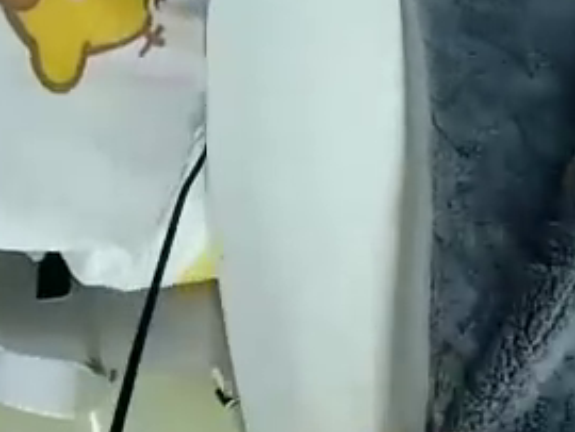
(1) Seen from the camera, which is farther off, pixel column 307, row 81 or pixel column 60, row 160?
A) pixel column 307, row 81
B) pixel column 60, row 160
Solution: B) pixel column 60, row 160
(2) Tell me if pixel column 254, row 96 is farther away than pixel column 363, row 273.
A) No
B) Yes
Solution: B) Yes
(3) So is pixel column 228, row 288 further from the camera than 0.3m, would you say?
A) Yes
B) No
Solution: B) No
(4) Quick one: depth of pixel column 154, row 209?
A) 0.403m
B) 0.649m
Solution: A) 0.403m
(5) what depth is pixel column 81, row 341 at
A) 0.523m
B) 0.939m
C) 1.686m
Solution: A) 0.523m
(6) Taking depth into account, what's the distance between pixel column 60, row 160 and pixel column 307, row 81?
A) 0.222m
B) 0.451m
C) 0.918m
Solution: A) 0.222m
